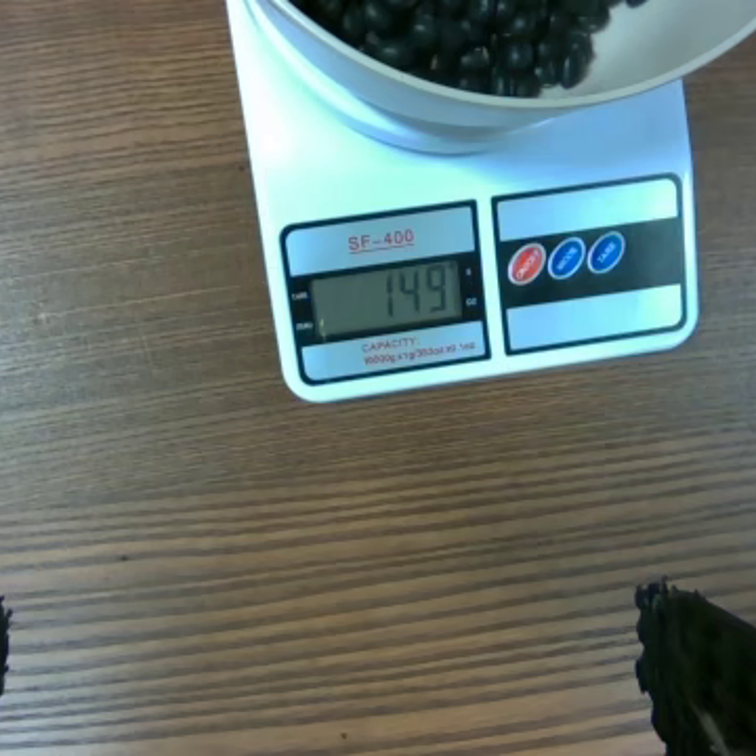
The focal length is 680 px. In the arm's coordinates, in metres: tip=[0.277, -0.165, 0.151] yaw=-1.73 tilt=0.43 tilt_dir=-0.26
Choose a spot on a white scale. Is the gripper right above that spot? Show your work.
White scale: at (477, 263)
Spot straight below the gripper: (314, 456)
Error right in the picture ≈ 0.056 m
Error up in the picture ≈ 0.070 m
Picture right, in the arm's axes = (cos(yaw), sin(yaw)) = (cos(-1.73), sin(-1.73)) = (-0.159, -0.987)
Picture up, in the arm's axes = (-sin(yaw), cos(yaw)) = (0.987, -0.159)
Move = error right × picture right + error up × picture up = 0.056 × (-0.159, -0.987) + 0.070 × (0.987, -0.159) = (0.060, -0.066) m
Goal = tip + move = (0.277, -0.165) + (0.060, -0.066) = (0.337, -0.231) m
Distance to move = √(0.060² + (-0.066)²) = 0.089 m
Lined up (within 0.02 m)? 0.089 ≥ 0.02, so no
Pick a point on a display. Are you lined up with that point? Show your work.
Display: at (381, 301)
Spot straight below the gripper: (314, 456)
Error right in the picture ≈ 0.021 m
Error up in the picture ≈ 0.056 m
Picture right, in the arm's axes = (cos(yaw), sin(yaw)) = (cos(-1.73), sin(-1.73)) = (-0.159, -0.987)
Picture up, in the arm's axes = (-sin(yaw), cos(yaw)) = (0.987, -0.159)
Move = error right × picture right + error up × picture up = 0.021 × (-0.159, -0.987) + 0.056 × (0.987, -0.159) = (0.052, -0.030) m
Goal = tip + move = (0.277, -0.165) + (0.052, -0.030) = (0.329, -0.195) m
Distance to move = √(0.052² + (-0.030)²) = 0.060 m
Lined up (within 0.02 m)? 0.060 ≥ 0.02, so no
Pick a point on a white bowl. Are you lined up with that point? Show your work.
White bowl: at (668, 34)
Spot straight below the gripper: (314, 456)
Error right in the picture ≈ 0.095 m
Error up in the picture ≈ 0.127 m
Picture right, in the arm's axes = (cos(yaw), sin(yaw)) = (cos(-1.73), sin(-1.73)) = (-0.159, -0.987)
Picture up, in the arm's axes = (-sin(yaw), cos(yaw)) = (0.987, -0.159)
Move = error right × picture right + error up × picture up = 0.095 × (-0.159, -0.987) + 0.127 × (0.987, -0.159) = (0.110, -0.114) m
Goal = tip + move = (0.277, -0.165) + (0.110, -0.114) = (0.387, -0.279) m
Distance to move = √(0.110² + (-0.114)²) = 0.158 m
Lined up (within 0.02 m)? 0.158 ≥ 0.02, so no
